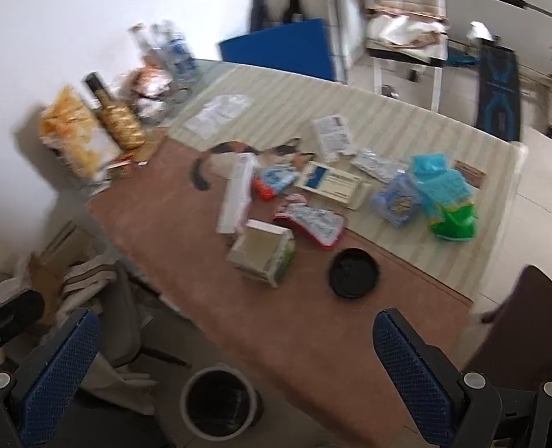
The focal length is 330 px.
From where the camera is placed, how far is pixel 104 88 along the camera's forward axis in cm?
75.3

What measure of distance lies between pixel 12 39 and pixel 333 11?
1.132 meters

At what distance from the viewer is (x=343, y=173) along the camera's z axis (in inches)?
24.98

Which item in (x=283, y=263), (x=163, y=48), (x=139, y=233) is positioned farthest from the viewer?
(x=163, y=48)

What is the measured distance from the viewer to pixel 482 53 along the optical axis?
155.4 centimetres

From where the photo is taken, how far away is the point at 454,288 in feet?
1.568

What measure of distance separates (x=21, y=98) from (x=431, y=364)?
1.091 meters

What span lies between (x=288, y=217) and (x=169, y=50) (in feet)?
2.590

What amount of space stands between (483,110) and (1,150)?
2084 mm

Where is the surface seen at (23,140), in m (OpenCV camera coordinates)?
(-0.777, -0.263, 0.758)

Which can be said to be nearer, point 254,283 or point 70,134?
point 254,283

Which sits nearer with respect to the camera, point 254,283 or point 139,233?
point 254,283

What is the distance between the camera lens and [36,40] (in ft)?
2.106

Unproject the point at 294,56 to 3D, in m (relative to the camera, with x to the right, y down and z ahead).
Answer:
(0.089, -0.676, 1.186)

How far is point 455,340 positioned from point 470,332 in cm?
78.3

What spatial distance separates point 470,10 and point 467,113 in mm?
824

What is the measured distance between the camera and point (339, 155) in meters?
0.681

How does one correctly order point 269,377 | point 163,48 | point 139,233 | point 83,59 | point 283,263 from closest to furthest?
point 269,377, point 283,263, point 139,233, point 83,59, point 163,48

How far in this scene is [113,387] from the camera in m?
0.871

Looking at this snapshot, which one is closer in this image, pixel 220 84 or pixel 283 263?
pixel 283 263

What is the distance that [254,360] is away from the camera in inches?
19.68

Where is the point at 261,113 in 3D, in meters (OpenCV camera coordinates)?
(-0.034, -0.292, 0.827)

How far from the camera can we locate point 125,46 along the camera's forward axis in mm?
893
